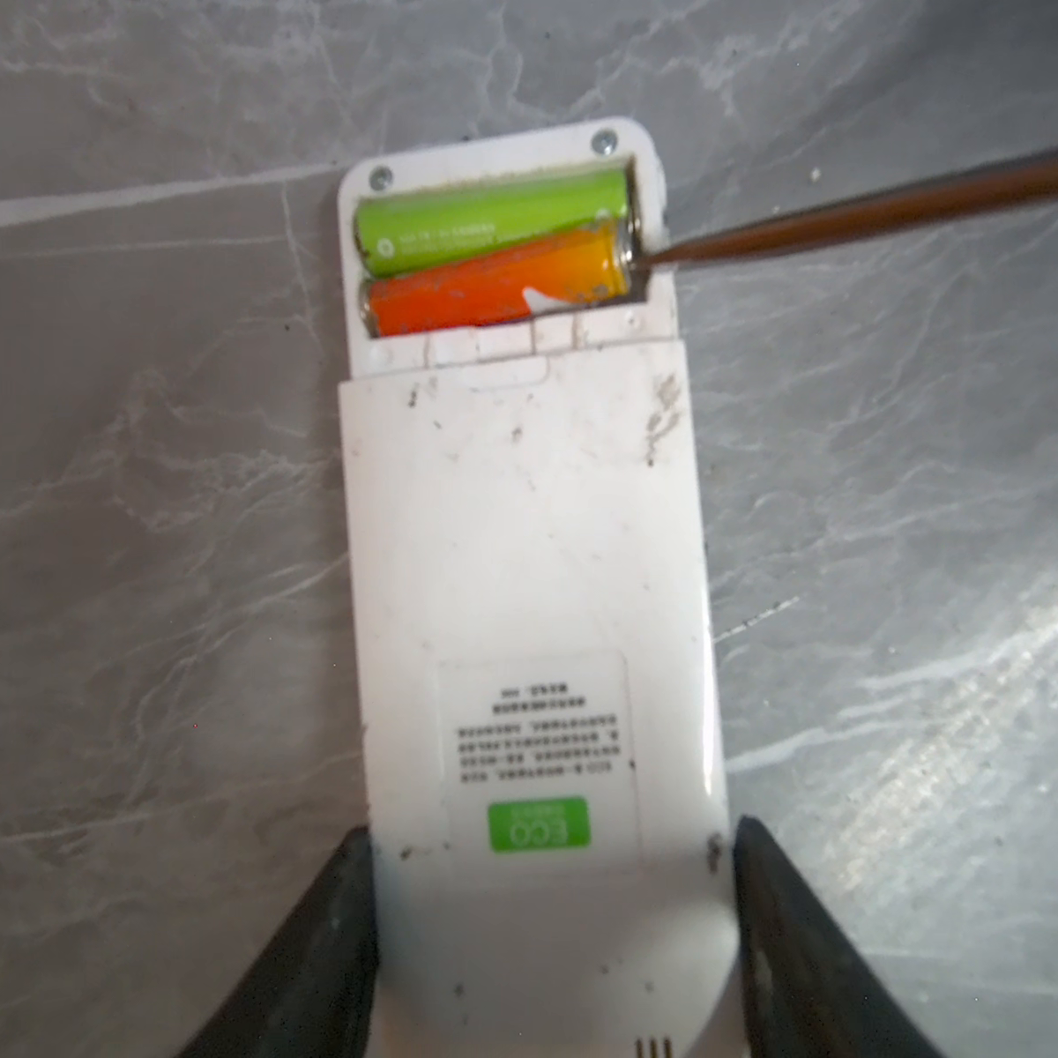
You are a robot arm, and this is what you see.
<question>If each object's y is its pixel distance from the top edge of the image, which is nearer zero, the remote or the orange battery seen at (495, 285)?
A. the remote
B. the orange battery</question>
<answer>B.</answer>
<question>With y measured downward from the top of the image, whose center has the higher y number, the remote or the orange battery seen at (495, 285)?
A. the remote
B. the orange battery</question>
<answer>A.</answer>
